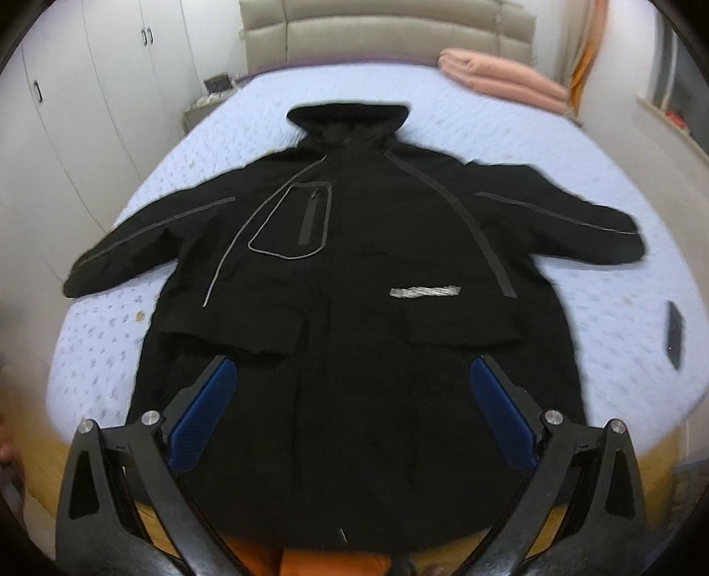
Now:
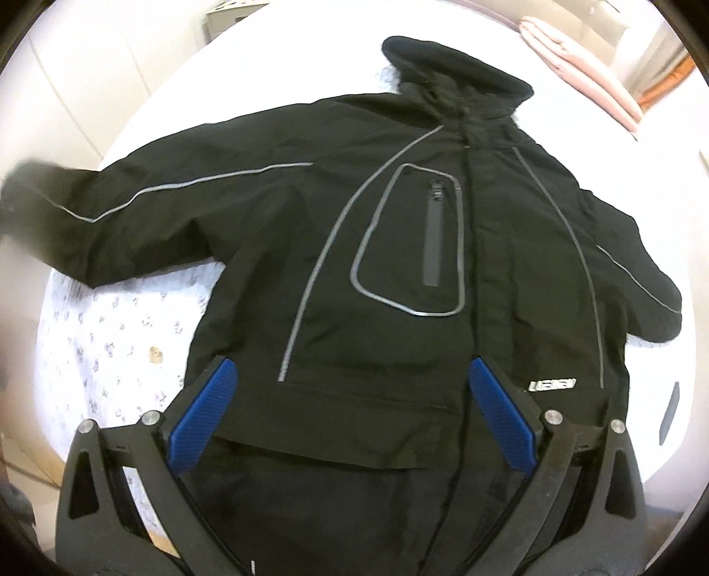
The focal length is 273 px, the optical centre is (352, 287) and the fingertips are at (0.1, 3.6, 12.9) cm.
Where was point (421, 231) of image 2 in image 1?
[298, 217]
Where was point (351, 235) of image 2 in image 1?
[253, 227]
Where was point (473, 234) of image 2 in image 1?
[336, 210]
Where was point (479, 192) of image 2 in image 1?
[342, 187]
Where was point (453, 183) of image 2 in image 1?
[326, 187]
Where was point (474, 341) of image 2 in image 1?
[330, 267]
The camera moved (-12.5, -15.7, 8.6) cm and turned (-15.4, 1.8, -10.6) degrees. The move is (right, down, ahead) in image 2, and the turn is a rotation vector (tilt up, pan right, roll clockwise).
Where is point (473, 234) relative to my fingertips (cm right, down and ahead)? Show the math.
In image 1: (336, 210)
Lens distortion: too large to triangulate
Estimated depth ~ 24.6 cm
Right of the camera ~ 12.0 cm
Down from the camera ~ -5.1 cm
Offset = (right, down, depth) - fingertips = (12.0, -5.1, 24.6) - (0.1, 3.6, 12.9) = (11.9, -8.7, 11.7) cm
Between the fingers? no
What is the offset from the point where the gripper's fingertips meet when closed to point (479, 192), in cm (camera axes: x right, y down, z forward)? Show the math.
In image 1: (342, 187)
Lens distortion: too large to triangulate
Estimated depth ~ 25.8 cm
Right of the camera ~ 13.6 cm
Down from the camera ~ -10.1 cm
Offset = (right, down, depth) - fingertips = (13.6, -10.1, 25.8) - (0.1, 3.6, 12.9) = (13.5, -13.7, 12.9) cm
Between the fingers? no
